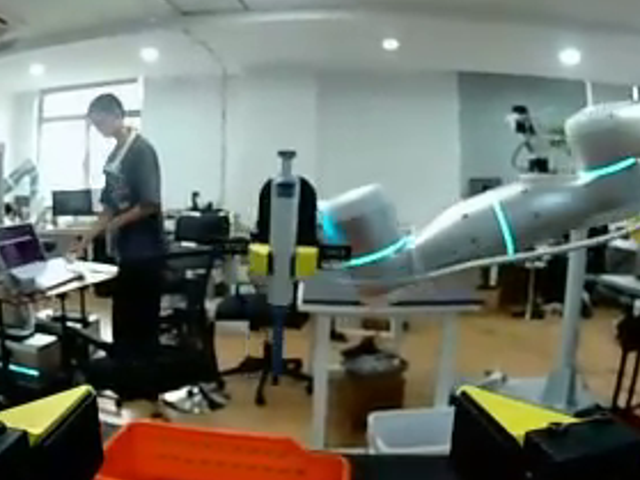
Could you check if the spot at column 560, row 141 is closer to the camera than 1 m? No
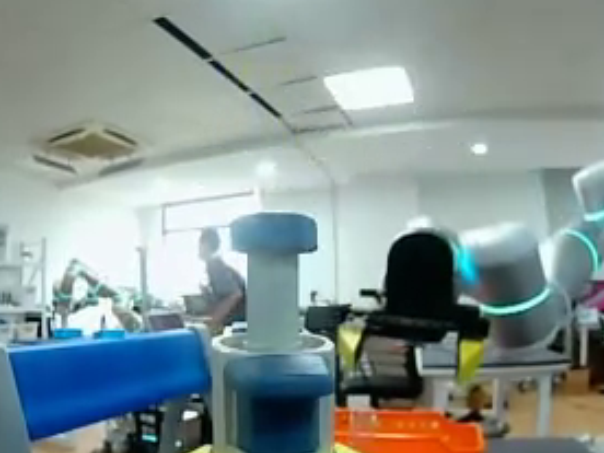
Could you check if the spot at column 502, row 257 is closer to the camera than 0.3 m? No
